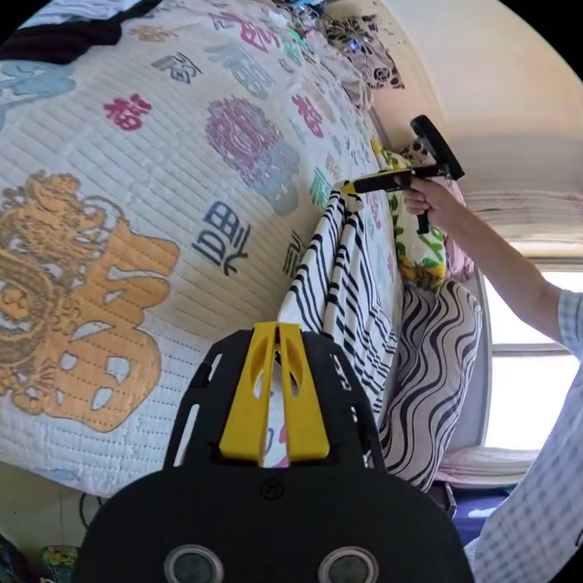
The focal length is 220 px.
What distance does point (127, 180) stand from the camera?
5.53 inches

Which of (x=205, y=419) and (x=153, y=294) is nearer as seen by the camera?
(x=205, y=419)

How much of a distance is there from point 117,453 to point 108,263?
0.149 meters

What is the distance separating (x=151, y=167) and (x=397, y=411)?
37.14 inches

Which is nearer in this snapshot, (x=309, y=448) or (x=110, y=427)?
(x=309, y=448)

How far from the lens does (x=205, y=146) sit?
202 mm

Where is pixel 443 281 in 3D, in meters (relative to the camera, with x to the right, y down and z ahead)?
(0.839, -0.075, 1.047)

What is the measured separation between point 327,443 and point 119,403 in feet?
0.520

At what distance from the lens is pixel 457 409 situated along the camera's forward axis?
2.211ft

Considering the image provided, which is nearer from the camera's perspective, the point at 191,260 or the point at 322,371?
the point at 322,371

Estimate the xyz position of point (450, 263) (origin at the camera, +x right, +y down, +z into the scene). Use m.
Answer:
(0.969, -0.193, 1.129)

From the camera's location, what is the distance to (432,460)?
558mm

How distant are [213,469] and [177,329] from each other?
0.491ft

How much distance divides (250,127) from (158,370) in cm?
32.3

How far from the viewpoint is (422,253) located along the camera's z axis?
0.996 metres

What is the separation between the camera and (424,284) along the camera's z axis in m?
1.203

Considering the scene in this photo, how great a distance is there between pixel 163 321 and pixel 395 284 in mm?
993

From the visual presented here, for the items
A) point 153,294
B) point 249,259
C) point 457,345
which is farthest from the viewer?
point 457,345

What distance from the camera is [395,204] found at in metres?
1.106

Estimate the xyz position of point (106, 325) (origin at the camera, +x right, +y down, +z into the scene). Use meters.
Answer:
(-0.135, 0.021, 0.122)

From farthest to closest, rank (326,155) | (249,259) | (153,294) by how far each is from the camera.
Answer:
(326,155)
(249,259)
(153,294)

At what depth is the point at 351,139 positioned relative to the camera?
2.234 ft

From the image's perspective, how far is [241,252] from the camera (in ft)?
0.769
